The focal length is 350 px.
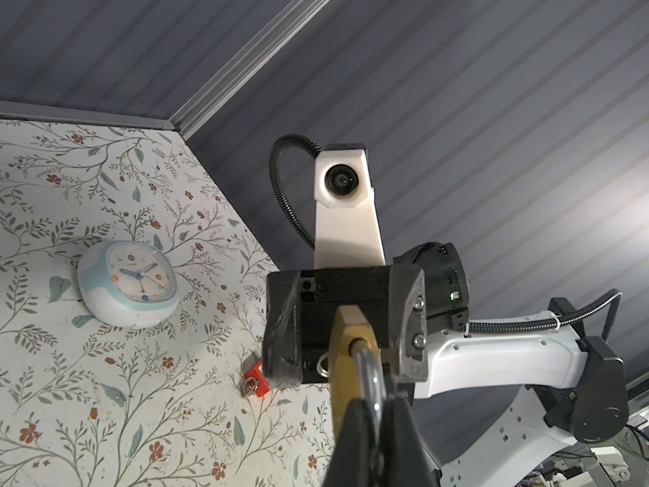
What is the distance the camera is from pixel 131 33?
0.531 metres

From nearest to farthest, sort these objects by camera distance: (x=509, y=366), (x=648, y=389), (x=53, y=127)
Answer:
1. (x=509, y=366)
2. (x=53, y=127)
3. (x=648, y=389)

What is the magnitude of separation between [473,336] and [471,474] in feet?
0.721

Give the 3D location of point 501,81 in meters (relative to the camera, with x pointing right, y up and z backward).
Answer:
(0.347, 0.296, -0.633)

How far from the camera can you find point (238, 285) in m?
0.641

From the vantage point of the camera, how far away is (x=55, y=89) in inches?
21.42

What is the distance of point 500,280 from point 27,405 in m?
0.724

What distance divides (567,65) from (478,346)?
57.5cm

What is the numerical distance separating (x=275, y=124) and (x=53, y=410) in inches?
22.78

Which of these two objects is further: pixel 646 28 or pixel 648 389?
pixel 648 389

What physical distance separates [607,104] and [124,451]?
2.827 ft

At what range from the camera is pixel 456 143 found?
682 millimetres

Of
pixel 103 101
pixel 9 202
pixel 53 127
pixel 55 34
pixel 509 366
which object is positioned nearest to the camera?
pixel 509 366

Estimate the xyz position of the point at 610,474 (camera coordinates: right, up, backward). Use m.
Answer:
(0.627, -0.474, -0.732)

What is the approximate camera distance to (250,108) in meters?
0.782

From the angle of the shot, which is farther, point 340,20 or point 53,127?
point 340,20

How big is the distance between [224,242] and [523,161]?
0.594 metres

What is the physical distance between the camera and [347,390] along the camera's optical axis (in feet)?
0.354

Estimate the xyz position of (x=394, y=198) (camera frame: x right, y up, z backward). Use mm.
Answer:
(152, 91, -741)

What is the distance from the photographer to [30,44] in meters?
0.461

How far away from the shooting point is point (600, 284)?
2.184 ft

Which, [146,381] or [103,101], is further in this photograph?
[103,101]

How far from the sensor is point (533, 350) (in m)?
0.336
